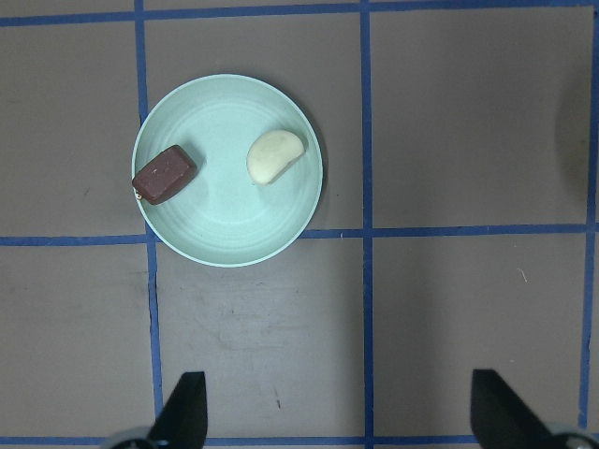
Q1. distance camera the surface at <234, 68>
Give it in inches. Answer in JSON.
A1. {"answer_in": 18.3}

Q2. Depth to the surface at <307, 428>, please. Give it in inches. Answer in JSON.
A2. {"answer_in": 19.5}

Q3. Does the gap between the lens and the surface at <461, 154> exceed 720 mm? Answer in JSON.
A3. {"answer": false}

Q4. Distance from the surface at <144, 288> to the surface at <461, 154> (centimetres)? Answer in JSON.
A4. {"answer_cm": 38.0}

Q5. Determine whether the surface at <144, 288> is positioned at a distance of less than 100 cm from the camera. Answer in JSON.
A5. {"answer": true}

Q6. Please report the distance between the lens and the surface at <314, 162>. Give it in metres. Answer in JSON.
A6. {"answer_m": 0.452}

